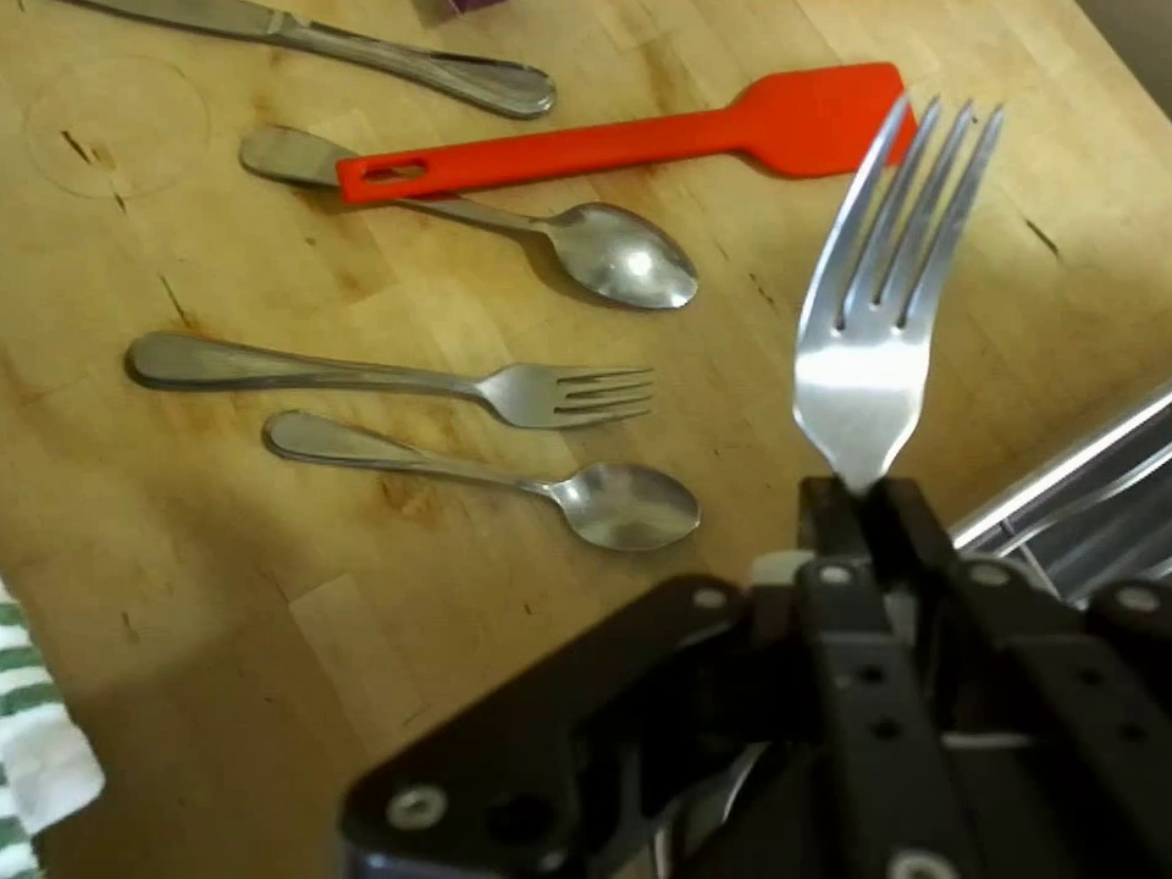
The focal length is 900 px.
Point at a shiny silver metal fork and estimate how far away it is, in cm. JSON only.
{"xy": [864, 398], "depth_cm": 16.5}
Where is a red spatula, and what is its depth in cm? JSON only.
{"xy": [624, 139], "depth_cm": 39.1}
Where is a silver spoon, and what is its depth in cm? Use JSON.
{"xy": [622, 503], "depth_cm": 34.3}
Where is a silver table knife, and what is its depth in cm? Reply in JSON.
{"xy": [391, 60], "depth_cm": 38.7}
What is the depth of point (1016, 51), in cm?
45.0
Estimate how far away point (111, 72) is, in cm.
37.1
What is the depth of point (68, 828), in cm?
29.9
